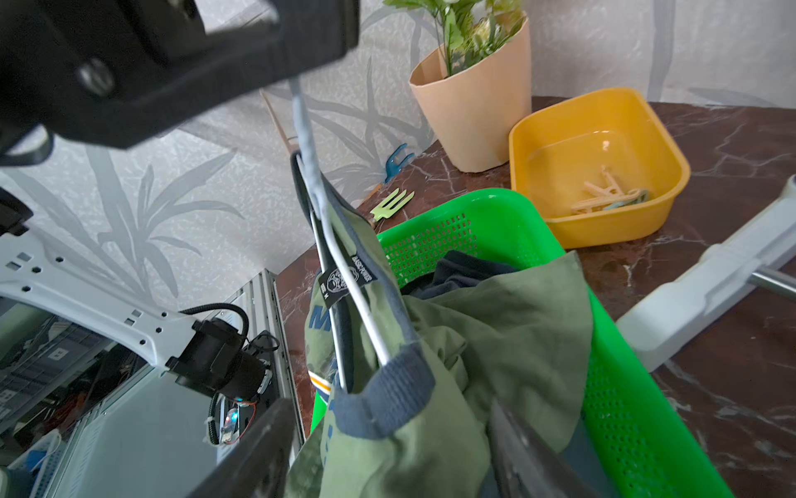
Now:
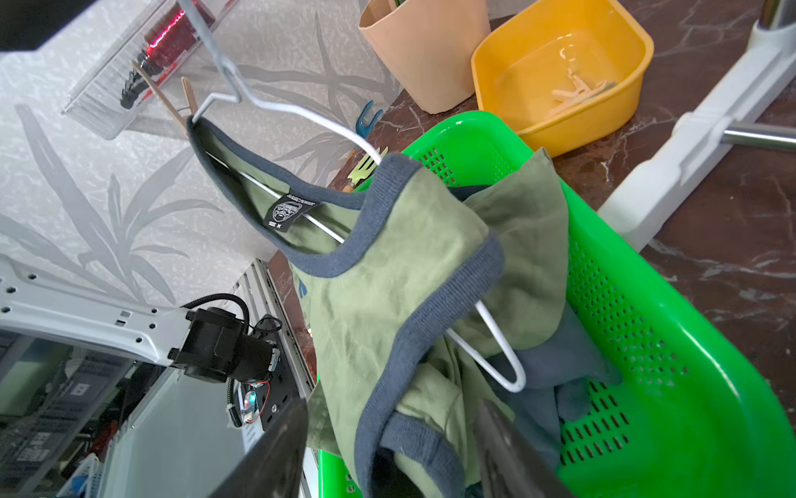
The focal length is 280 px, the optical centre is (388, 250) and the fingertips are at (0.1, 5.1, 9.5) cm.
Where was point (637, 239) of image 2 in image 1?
[653, 360]
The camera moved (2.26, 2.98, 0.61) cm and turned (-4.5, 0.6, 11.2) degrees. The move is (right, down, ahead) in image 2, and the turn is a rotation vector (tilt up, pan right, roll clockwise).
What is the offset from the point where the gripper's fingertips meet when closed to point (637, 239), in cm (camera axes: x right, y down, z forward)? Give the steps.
Match in image 1: (653, 360)
Lens distortion: small, but non-square pixels can throw off triangulation
Depth ≈ 23.6 cm
Right of the camera = (x - centre x) × depth / focal length = (637 - 388) × 23.6 / 280 = 21.0 cm
Down from the camera = (y - centre y) × depth / focal length = (239 - 250) × 23.6 / 280 = -0.9 cm
From the fingertips = (right, down, depth) - fingertips = (21.0, -0.9, 23.6) - (0.1, 5.1, 9.5) = (20.9, -6.0, 14.1) cm
Would the fingertips close on that exact spot? no
